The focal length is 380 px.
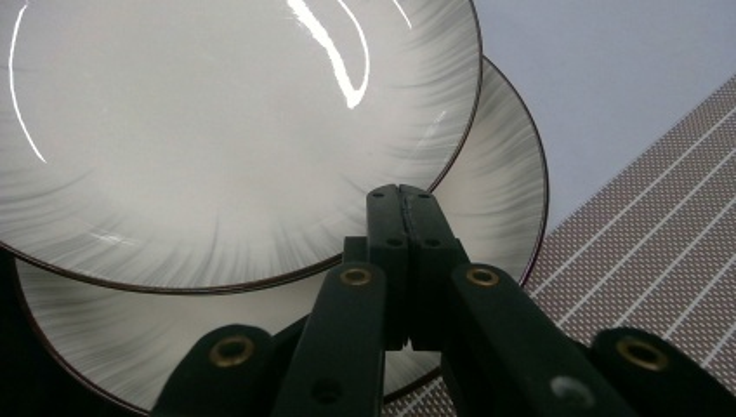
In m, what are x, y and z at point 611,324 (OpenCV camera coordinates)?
(0.087, 0.041, 0.134)

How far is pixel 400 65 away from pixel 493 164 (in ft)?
0.22

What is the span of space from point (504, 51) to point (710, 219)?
0.13 meters

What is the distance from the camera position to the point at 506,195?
13.9 centimetres

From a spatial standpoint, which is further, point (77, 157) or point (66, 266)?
point (77, 157)

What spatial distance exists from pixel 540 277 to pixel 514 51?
13.4 centimetres

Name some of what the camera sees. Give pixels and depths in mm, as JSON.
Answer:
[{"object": "brown-and-white striped placemat", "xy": [658, 235], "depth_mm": 152}]

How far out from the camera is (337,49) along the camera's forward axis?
0.19 m

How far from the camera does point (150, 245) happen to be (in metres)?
0.14

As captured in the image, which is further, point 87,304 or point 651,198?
point 651,198

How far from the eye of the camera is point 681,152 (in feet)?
0.57

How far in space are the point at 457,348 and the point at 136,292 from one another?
0.343 ft

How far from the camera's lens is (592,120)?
18.4cm

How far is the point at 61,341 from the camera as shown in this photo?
100 mm

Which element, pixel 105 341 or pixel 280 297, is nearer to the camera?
pixel 105 341

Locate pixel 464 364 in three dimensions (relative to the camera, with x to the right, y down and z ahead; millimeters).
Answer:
(18, 28, 68)

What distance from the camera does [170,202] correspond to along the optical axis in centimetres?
15.6

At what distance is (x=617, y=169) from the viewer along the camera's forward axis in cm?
16.9
